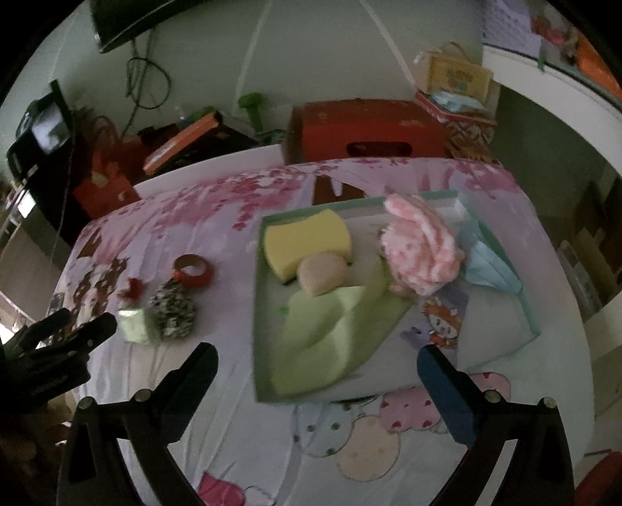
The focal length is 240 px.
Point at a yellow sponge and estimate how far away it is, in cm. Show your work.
Location: (307, 239)
Edges: (265, 258), (348, 230)
Size in pixels = √((348 − 265)² + (258 − 230)²) = 88 px
True size ≈ 9.9 cm
Distance = focal length × true size / size in pixels = 240 × 9.9 / 88 = 27.0 cm
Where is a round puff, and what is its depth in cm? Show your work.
Location: (323, 273)
Edges: (297, 280), (347, 264)
Size in pixels = √((347 − 297)² + (280 − 264)²) = 52 px
True size ≈ 5.2 cm
Distance = focal length × true size / size in pixels = 240 × 5.2 / 52 = 24.0 cm
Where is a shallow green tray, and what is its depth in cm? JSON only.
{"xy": [259, 311], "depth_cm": 23.9}
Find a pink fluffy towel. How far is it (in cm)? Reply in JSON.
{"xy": [422, 249], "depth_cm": 20.5}
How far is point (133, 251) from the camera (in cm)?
35.4
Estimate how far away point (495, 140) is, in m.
0.592
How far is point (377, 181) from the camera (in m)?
0.359
